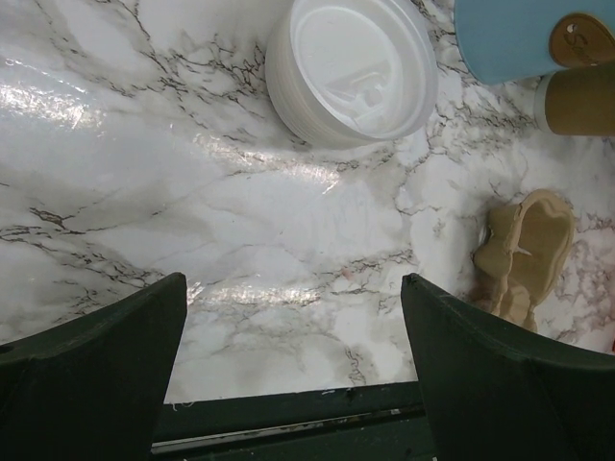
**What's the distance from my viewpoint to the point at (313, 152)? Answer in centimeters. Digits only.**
25.5

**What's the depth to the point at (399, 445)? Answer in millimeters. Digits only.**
348

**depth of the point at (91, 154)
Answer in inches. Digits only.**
7.4

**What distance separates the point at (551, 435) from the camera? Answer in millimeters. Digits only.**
61

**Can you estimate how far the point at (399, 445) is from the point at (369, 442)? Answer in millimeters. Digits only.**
41

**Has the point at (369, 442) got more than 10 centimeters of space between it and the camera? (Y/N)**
Y.

